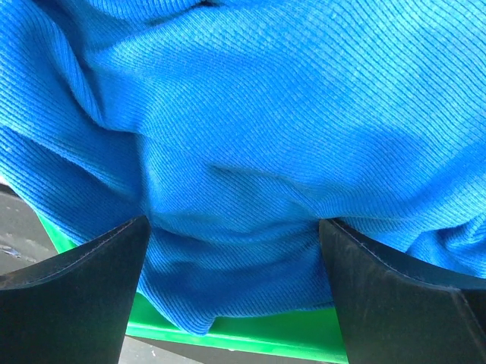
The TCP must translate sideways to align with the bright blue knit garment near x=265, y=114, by 1.3 centimetres to the right.
